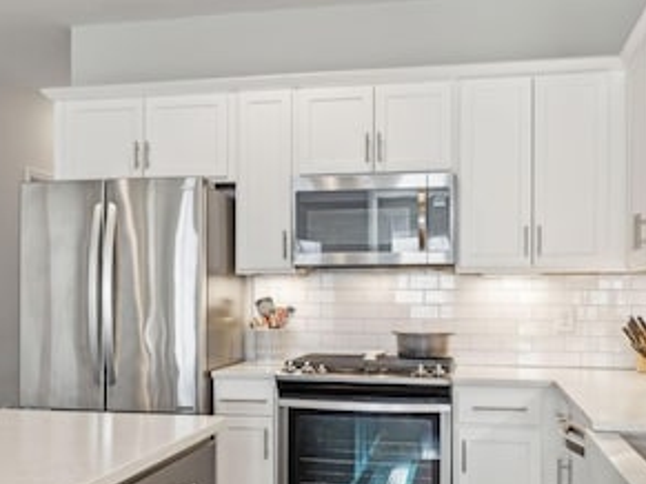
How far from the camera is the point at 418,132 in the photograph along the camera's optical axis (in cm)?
374

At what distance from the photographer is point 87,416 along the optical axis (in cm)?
212

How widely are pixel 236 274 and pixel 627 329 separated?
189 cm

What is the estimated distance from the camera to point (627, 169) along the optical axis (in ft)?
11.5

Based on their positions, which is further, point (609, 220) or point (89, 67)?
point (89, 67)

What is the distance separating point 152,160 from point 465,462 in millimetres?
2120

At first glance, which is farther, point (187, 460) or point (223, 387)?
point (223, 387)

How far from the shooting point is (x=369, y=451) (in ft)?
11.1

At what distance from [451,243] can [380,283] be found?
0.53 metres

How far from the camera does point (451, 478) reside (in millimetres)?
3339

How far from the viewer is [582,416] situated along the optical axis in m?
2.47

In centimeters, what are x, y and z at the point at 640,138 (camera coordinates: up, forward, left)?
(41, 319, -127)

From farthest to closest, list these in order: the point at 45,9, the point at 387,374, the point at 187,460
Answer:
the point at 45,9 > the point at 387,374 > the point at 187,460

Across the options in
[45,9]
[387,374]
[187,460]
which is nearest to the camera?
[187,460]

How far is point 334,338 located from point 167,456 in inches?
92.2

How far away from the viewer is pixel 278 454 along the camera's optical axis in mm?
3480

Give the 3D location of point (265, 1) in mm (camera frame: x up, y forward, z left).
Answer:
(1223, 4056, 299)

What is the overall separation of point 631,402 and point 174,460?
60.2 inches

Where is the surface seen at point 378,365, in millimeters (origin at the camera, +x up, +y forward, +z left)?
(-563, 3504, -250)

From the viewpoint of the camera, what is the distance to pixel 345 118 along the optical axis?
3806mm

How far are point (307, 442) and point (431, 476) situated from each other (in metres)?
0.57

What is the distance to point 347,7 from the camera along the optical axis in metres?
4.14
